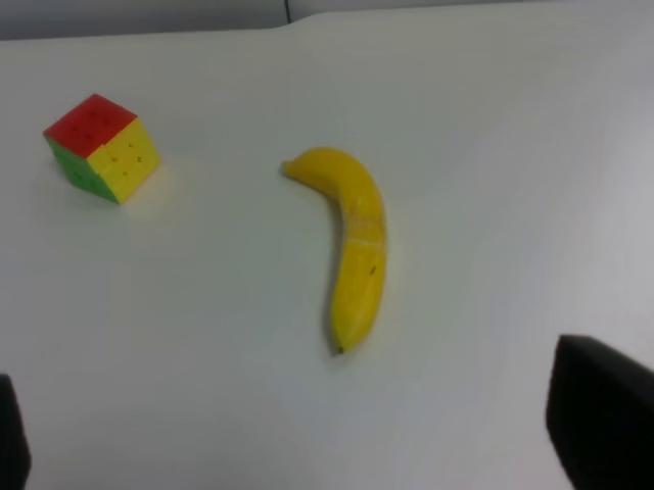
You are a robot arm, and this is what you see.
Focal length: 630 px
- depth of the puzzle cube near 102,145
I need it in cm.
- 44.7 cm
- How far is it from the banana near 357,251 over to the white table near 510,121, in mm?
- 192 mm
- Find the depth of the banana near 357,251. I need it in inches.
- 16.4 in
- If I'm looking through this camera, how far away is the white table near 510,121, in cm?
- 51.2 cm
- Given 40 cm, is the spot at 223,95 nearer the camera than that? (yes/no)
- no
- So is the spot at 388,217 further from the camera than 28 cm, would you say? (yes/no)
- yes
